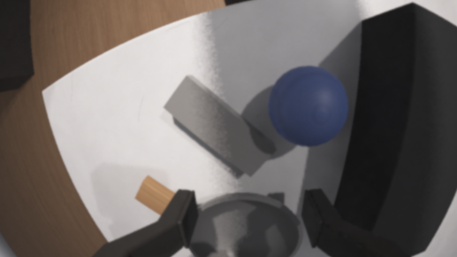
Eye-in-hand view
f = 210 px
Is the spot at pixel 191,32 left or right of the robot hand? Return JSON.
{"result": "left"}
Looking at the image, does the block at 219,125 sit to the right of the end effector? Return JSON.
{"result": false}
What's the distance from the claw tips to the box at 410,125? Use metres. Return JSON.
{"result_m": 0.097}
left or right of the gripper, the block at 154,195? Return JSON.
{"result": "left"}
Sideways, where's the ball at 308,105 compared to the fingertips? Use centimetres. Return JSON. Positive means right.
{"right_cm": 2.5}
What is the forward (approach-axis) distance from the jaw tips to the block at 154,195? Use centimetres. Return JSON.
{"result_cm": 1.4}
